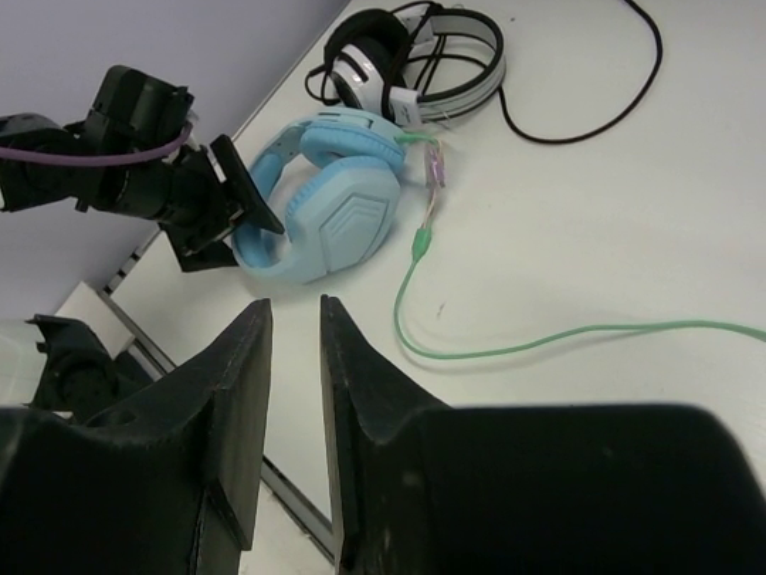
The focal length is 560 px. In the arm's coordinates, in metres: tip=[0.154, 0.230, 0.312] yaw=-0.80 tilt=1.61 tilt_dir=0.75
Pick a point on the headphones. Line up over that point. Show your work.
Headphones: pixel (338, 216)
Going straight down, the gripper lands at: (556, 550)
Error right in the image: about -0.091 m
Error up in the image: about 0.250 m
Image right, in the arm's axes = (cos(yaw), sin(yaw)) = (cos(-0.80), sin(-0.80)) = (0.697, -0.717)
Image up, in the arm's axes = (-sin(yaw), cos(yaw)) = (0.717, 0.697)
Move = error right * image right + error up * image up = -0.091 * (0.697, -0.717) + 0.250 * (0.717, 0.697) = (0.116, 0.239) m
Goal = tip + move = (0.154, 0.230) + (0.116, 0.239) = (0.270, 0.469) m
Distance to move = sqrt(0.116^2 + 0.239^2) = 0.266 m
Already lined up (within 0.02 m)? 0.266 >= 0.02, so no
